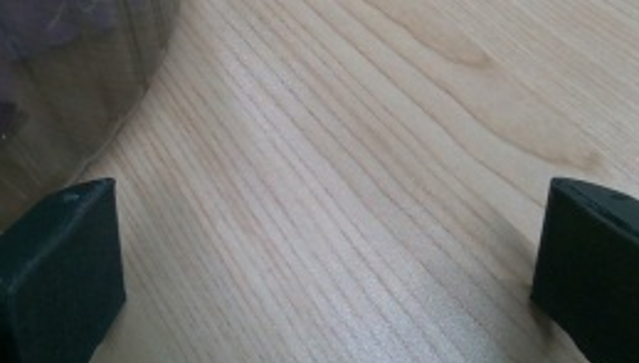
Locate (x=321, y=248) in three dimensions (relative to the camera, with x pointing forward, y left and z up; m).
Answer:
(0.107, 0.000, -0.013)

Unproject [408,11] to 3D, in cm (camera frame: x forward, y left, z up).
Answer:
(13.8, -2.2, 4.3)

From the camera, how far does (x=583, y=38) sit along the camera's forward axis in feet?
0.446

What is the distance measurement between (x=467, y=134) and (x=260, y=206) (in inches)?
1.91

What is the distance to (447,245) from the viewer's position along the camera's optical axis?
0.108 m

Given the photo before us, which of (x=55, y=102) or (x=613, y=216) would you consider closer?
(x=613, y=216)

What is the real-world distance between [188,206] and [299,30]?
0.175 ft

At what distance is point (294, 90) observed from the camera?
124 mm

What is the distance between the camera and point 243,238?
107 mm

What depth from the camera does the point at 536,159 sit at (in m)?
0.118

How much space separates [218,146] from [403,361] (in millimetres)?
58

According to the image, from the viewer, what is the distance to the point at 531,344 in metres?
0.100

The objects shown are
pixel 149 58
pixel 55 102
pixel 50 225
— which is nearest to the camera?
pixel 50 225

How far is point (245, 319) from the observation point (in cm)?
9.9

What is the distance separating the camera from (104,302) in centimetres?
8.4

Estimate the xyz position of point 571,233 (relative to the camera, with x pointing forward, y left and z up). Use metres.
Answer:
(0.081, -0.037, -0.008)

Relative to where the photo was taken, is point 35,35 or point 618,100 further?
point 618,100

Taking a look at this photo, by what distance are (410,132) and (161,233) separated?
0.190ft

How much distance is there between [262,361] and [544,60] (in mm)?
96

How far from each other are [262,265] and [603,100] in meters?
0.087

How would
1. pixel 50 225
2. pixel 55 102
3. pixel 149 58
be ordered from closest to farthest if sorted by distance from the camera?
pixel 50 225 < pixel 55 102 < pixel 149 58

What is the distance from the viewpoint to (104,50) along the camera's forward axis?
102 millimetres

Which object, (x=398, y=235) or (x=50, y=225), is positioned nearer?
(x=50, y=225)
